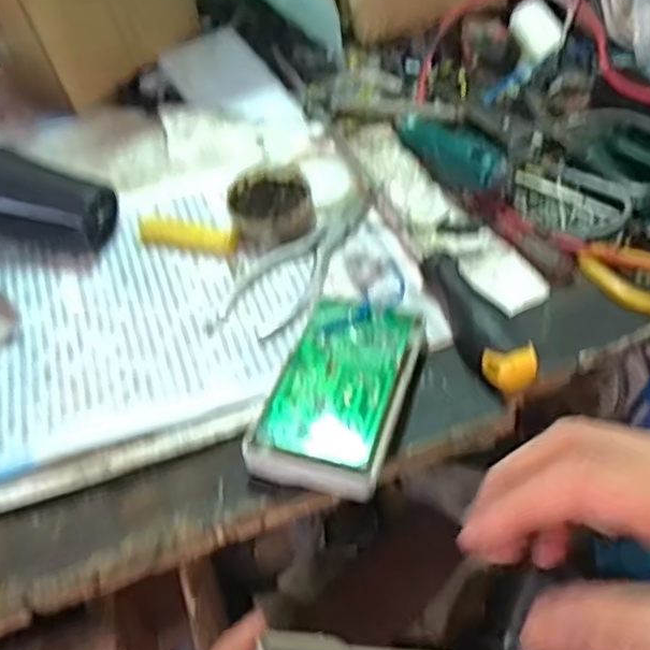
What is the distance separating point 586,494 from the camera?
9.77 inches

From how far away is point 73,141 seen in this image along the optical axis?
548 millimetres

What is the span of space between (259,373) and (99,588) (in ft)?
0.43

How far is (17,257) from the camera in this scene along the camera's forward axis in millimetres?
463

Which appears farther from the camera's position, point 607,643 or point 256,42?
point 256,42

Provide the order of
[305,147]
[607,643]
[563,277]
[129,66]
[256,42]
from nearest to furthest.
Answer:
[607,643] < [563,277] < [305,147] < [129,66] < [256,42]

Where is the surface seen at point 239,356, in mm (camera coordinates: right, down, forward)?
(-48, 18, 394)

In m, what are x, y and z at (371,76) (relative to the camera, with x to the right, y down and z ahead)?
(0.037, -0.198, 0.572)

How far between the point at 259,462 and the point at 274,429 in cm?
1.7

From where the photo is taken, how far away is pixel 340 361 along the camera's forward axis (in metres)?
0.36

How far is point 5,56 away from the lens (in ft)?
1.83

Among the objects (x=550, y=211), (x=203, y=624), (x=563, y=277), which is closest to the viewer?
(x=203, y=624)

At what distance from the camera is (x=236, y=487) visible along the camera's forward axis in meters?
0.34

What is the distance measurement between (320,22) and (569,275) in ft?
1.00

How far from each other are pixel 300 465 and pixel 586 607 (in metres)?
0.14

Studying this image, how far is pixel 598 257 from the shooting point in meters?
0.42

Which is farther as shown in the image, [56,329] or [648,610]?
[56,329]

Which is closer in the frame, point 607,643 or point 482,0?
point 607,643

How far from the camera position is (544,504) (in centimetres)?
25.4

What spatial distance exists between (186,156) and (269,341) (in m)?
0.19

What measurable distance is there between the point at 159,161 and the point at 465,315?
0.27 metres

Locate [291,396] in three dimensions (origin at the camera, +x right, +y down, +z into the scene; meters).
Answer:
(-0.016, 0.035, 0.343)

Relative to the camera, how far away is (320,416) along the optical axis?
0.34 metres
